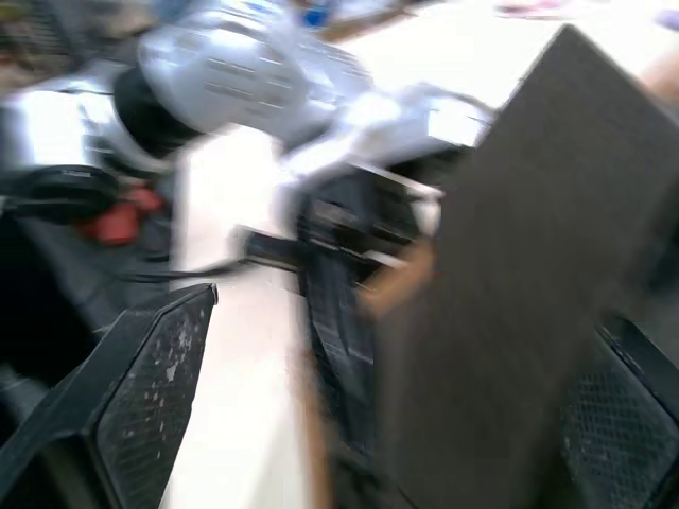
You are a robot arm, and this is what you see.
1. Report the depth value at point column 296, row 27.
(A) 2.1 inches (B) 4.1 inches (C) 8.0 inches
(C)
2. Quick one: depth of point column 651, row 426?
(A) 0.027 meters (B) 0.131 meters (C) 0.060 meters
(C)
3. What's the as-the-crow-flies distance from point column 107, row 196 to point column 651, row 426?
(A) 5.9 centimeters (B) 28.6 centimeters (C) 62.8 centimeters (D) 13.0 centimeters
(B)
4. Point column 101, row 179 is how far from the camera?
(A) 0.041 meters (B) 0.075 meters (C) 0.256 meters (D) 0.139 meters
(C)
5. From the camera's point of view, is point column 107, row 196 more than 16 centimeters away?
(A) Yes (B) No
(A)
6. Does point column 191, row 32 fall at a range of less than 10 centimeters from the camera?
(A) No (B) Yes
(A)
